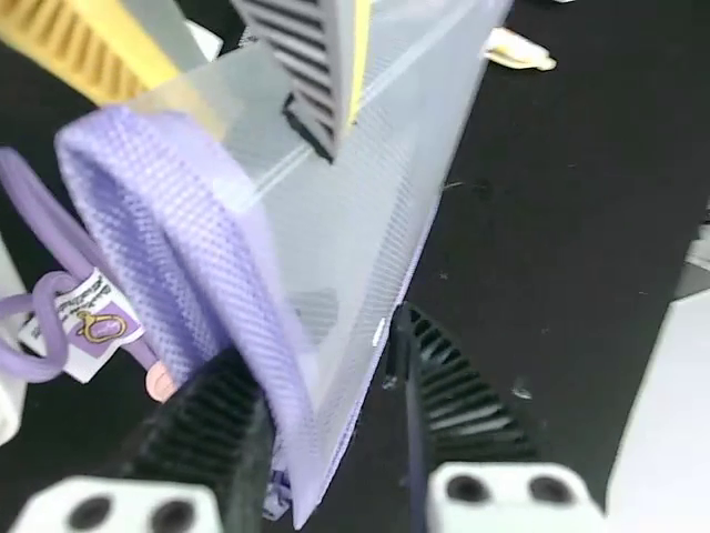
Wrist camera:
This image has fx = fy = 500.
* **depth of the point at (34, 76):** 19.6 centimetres.
* **the point at (621, 224)-the point at (204, 53) closer to camera:** The point at (204, 53).
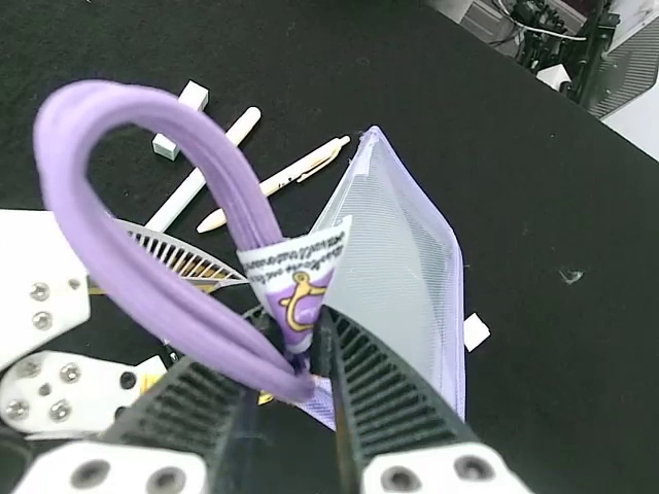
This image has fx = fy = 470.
* **depth of the point at (423, 63):** 42.7 centimetres.
* **the point at (206, 241)-the point at (145, 300) closer to camera:** The point at (145, 300).
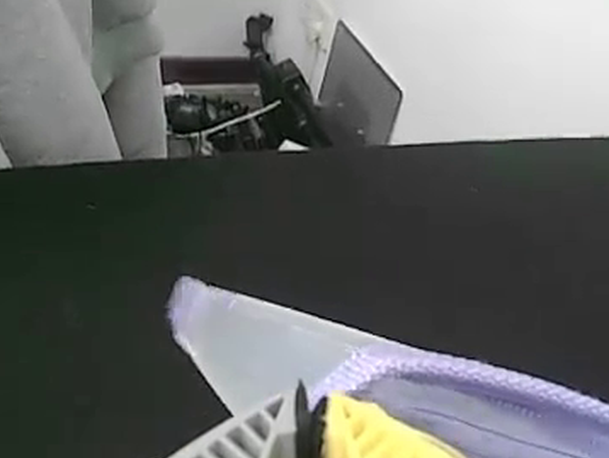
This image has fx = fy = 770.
* **depth of the point at (334, 455):** 11.6 centimetres.
* **the point at (497, 166)-the point at (72, 365) closer to camera:** The point at (72, 365).
